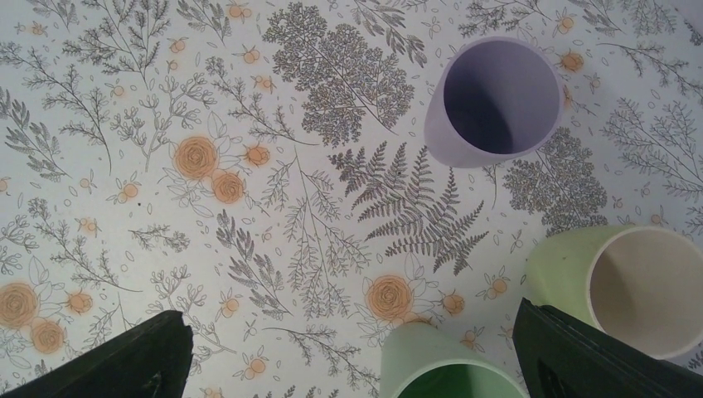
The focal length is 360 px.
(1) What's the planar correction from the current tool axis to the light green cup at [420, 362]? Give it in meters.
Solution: 0.034 meters right; 0.094 meters down
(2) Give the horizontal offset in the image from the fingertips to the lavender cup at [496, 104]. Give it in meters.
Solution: 0.108 meters right
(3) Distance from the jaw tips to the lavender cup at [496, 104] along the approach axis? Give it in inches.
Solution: 8.8 inches
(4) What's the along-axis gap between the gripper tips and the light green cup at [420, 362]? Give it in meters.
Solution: 0.070 meters
